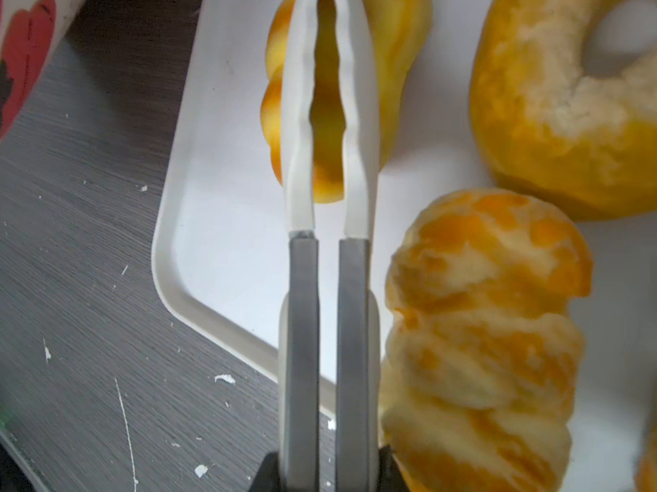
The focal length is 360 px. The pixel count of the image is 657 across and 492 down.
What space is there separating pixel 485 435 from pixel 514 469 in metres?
0.011

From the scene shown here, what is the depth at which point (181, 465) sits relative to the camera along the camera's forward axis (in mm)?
226

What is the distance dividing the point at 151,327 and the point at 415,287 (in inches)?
7.89

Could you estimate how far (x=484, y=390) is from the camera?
9.9 centimetres

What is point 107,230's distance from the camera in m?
0.268

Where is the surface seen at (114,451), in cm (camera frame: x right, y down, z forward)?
(-15.8, 14.3, 25.8)

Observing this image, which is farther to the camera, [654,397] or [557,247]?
[654,397]

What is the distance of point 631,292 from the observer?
0.123m

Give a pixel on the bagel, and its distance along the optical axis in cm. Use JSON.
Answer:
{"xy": [642, 81], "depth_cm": 9.7}

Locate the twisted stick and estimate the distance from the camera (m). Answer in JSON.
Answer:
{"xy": [476, 358], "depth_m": 0.099}

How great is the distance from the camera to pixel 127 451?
251mm

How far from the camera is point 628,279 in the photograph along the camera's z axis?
0.124 meters

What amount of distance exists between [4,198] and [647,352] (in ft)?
1.577

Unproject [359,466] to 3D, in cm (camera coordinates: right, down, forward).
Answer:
(0.7, 4.4, 7.4)

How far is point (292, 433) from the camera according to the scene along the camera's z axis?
76 millimetres

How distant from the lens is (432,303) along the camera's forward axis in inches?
4.34

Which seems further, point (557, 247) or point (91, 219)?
point (91, 219)

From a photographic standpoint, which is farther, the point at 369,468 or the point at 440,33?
the point at 440,33

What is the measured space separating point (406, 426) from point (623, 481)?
0.278ft
